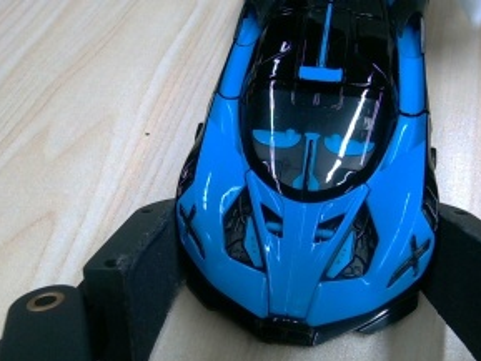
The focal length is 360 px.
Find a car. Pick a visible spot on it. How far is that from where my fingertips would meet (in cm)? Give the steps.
Where the fingertips would meet: pixel (297, 223), depth: about 11.4 cm
Car: pixel (307, 192), depth: about 8.7 cm
Ahead = object depth - fingertip depth = 8.7 - 11.4 = -2.7 cm
Right of the fingertips: about 0.0 cm
Down from the fingertips: about -0.9 cm
Distance = sqrt(ahead^2 + right^2 + down^2) = sqrt((-2.7)^2 + 0.0^2 + (-0.9)^2) = 2.8 cm
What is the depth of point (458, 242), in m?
0.075
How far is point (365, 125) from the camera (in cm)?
9.2
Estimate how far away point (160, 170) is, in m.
0.125
